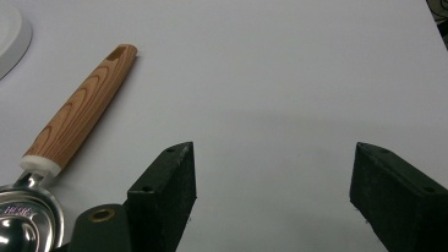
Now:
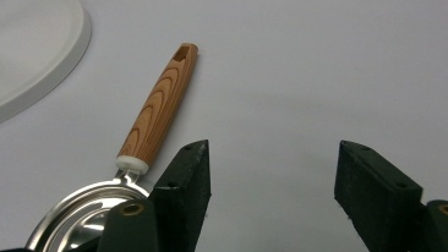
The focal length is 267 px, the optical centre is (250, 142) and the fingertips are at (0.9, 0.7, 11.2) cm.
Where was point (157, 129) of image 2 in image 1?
[73, 127]
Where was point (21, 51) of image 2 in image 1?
out of view
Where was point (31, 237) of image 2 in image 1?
out of view
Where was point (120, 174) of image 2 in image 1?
[26, 176]
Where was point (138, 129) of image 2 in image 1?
[51, 126]
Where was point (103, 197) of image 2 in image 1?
[2, 203]
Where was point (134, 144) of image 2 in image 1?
[42, 143]
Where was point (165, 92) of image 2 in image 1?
[90, 90]
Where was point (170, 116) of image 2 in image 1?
[95, 114]
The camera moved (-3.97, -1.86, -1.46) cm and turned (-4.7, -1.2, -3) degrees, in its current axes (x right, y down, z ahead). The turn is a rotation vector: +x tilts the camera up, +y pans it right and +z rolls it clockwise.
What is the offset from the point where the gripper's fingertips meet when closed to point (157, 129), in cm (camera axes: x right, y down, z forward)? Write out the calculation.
Same point in image 1: (73, 127)
Lens distortion: small
Without the rotation = (73, 127) rotated by (4.7, 1.2, 3) degrees = (81, 96)
Disparity in x = 81 - 157 = -76 px
Pixels from centre = 81 - 250 = -169 px
Depth = (focal length × move right - pixels from centre × move ahead) / disparity = (267 × (-3.97) - (-169) × (-1.46)) / (-76) = (-1059.99 - 246.74) / (-76) = -1306.73 / (-76) = 17.2 cm
Right of the camera = (x - centre x) × depth / focal length = (157 - 250) × 17.2 / 267 = -6.0 cm
Down from the camera = (y - centre y) × depth / focal length = (129 - 142) × 17.2 / 267 = -0.8 cm
Offset = (right, down, depth) - fingertips = (-6.0, -0.8, 17.2) - (0.9, 0.7, 11.2) = (-6.9, -1.5, 6.0) cm
Between the fingers? no
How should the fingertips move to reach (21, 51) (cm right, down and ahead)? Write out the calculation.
Same point in image 1: out of view, so can't triangulate
Depth ≈ 22.9 cm
Right of the camera ≈ -19.8 cm
Down from the camera ≈ -7.9 cm
Offset = (right, down, depth) - fingertips = (-19.8, -7.9, 22.9) - (0.9, 0.7, 11.2) = (-20.7, -8.6, 11.7) cm
Between the fingers? no
